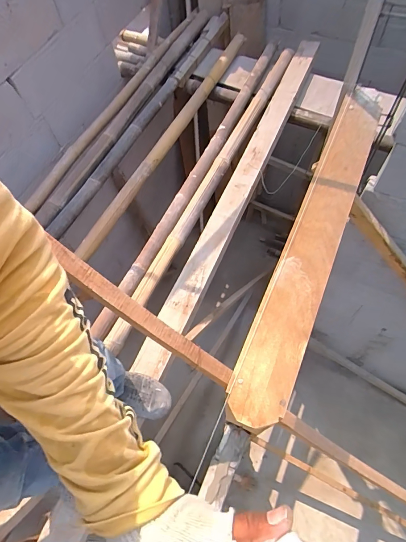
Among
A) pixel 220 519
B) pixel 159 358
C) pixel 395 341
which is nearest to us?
pixel 220 519

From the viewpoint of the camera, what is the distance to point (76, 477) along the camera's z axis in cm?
26.1

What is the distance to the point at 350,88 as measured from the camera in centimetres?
89.4

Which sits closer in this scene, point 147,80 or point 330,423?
point 147,80

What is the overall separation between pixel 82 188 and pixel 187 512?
1342 mm

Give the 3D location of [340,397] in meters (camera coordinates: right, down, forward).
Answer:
(0.974, 0.898, 2.408)

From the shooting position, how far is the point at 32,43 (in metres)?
1.287

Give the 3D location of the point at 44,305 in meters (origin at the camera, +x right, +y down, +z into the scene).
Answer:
(-0.119, 0.026, 0.254)

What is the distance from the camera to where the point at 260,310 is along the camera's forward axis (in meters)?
0.653

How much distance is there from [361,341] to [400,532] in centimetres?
116.3

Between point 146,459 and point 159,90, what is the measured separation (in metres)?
1.662

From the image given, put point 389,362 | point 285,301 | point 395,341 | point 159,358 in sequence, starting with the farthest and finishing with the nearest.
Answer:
point 389,362 > point 395,341 > point 159,358 > point 285,301

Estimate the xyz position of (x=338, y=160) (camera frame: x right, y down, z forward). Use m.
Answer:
(0.326, -0.266, 0.816)

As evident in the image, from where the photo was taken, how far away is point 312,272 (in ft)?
2.251

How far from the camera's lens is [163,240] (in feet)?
4.116

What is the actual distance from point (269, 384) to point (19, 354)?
441mm

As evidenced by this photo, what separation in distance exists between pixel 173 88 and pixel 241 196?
665 mm

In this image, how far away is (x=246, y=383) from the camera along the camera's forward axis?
58.8 centimetres

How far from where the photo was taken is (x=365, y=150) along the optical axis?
0.806 m

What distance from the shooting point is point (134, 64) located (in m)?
1.789

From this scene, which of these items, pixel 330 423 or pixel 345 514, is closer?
pixel 345 514

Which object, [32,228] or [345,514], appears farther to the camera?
[345,514]

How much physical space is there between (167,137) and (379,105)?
853mm
